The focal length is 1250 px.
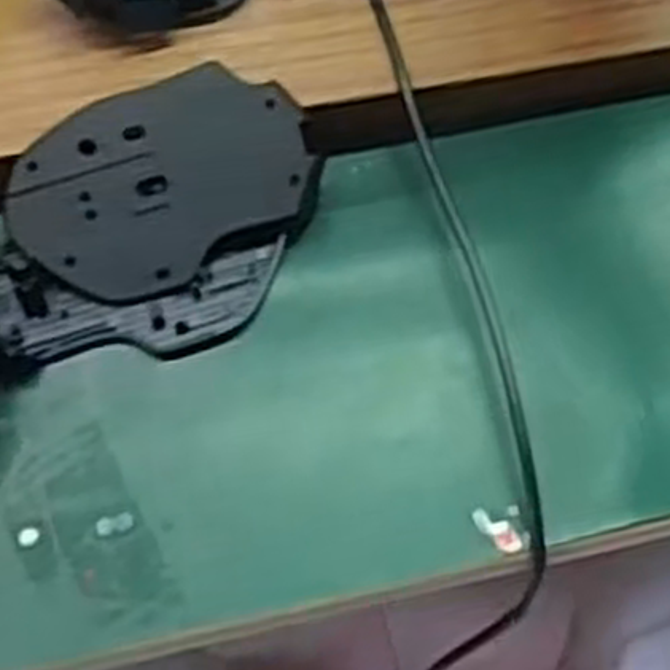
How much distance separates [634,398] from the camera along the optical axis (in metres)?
0.47

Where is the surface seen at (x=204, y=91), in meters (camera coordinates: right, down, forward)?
(-0.049, -0.091, 0.466)

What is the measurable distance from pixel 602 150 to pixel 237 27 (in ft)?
0.51

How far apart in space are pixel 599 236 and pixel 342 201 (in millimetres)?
103

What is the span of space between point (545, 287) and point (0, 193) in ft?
0.69

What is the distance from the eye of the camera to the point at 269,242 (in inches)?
18.65

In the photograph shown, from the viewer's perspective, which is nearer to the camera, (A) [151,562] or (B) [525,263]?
(A) [151,562]

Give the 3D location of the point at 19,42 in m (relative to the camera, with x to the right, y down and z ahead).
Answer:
(-0.123, -0.115, 0.486)

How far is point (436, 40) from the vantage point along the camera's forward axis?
505mm

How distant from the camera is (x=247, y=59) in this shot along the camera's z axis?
487mm

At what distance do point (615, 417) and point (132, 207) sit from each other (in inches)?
7.74

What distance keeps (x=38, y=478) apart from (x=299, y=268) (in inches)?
4.77

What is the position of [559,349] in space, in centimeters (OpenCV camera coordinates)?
(8.5, 0.5, 47.4)

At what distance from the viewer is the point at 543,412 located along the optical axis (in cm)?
46.6

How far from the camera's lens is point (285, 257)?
0.48 meters

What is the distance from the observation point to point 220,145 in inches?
18.35

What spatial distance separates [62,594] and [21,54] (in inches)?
8.06

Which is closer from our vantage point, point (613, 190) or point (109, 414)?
point (109, 414)

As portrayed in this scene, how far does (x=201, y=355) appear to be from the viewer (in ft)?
1.52

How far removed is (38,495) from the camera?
442mm

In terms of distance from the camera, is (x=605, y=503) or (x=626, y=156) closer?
(x=605, y=503)
